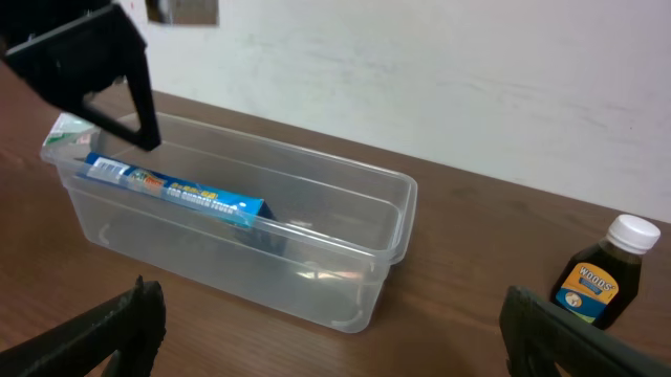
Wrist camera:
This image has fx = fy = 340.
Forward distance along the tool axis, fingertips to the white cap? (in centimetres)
In the gripper's forward direction, the gap from the tips to the white cap measures 15.7 cm.
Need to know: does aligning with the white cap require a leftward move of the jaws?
No.
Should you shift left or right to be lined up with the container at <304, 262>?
Relative to the end effector, the container at <304, 262> falls on the left.
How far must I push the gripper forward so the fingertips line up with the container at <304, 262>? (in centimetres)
The container at <304, 262> lies ahead of the gripper tips, along the gripper axis, by 12.4 cm.
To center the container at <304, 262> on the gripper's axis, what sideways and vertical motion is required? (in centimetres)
Aligning the claw with the container at <304, 262> in gripper coordinates takes 2.0 cm to the left and 7.7 cm down.
